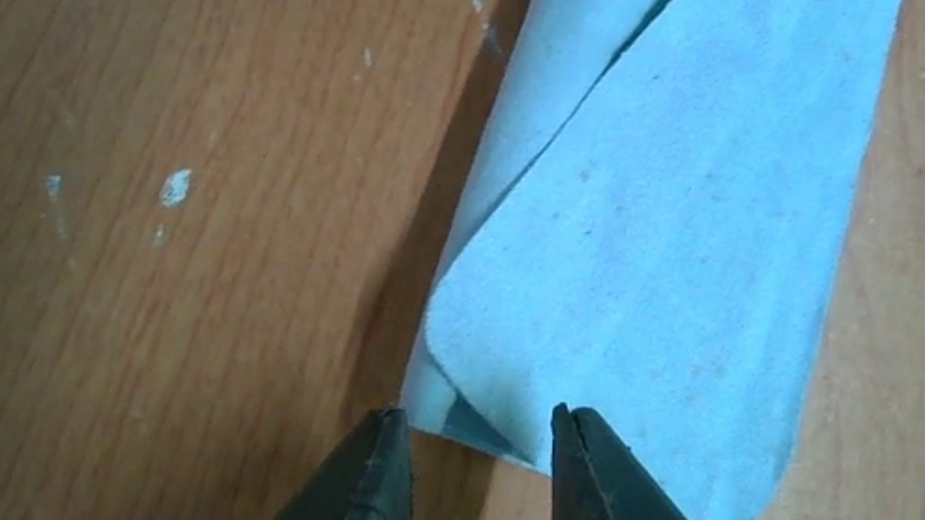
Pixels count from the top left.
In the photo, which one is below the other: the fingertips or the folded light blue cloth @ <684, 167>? the fingertips
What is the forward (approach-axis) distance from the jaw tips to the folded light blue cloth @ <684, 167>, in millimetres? about 41 mm
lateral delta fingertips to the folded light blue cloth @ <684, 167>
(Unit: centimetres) right 3.4 cm
